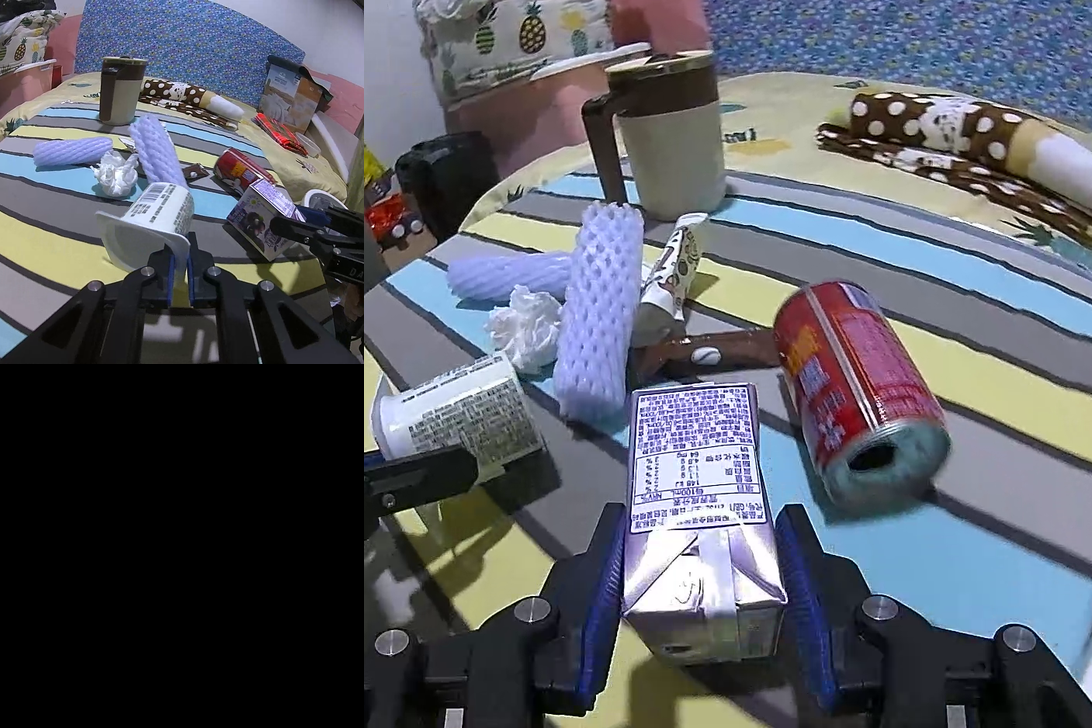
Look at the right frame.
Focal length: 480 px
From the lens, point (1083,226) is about 18.5 in away.
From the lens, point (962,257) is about 12.0 in away.
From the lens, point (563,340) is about 8.1 in away.
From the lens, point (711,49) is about 53.1 in away.
